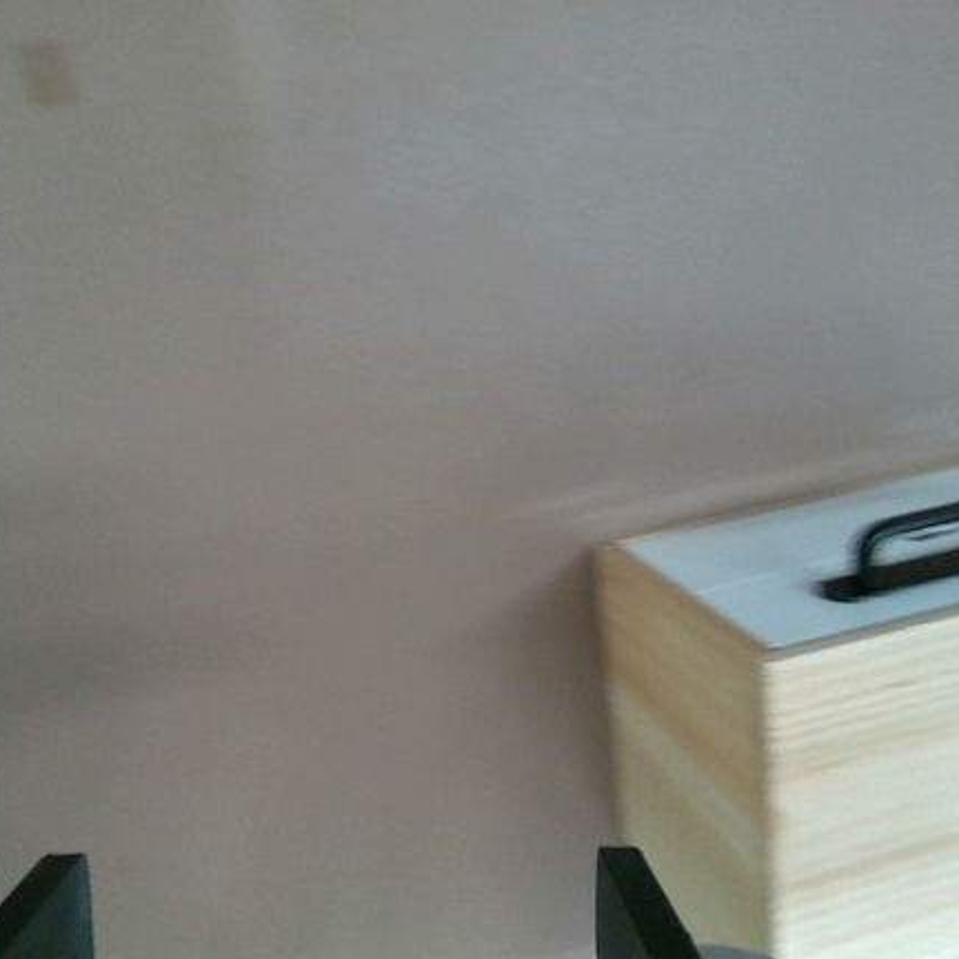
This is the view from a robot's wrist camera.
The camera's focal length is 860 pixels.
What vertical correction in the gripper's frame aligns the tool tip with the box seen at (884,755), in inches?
Down: 2.5 inches
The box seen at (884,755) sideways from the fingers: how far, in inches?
Right: 9.6 inches
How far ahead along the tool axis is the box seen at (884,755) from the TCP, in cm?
24.7 centimetres
